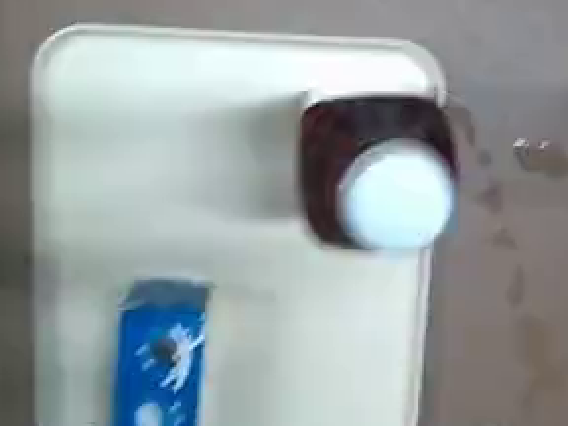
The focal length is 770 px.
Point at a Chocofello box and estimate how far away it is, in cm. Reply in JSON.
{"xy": [164, 310], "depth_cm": 46.7}
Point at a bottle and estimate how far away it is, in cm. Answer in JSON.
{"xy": [375, 152], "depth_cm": 27.0}
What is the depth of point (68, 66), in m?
0.497
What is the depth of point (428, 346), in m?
0.542
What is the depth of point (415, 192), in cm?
26.8
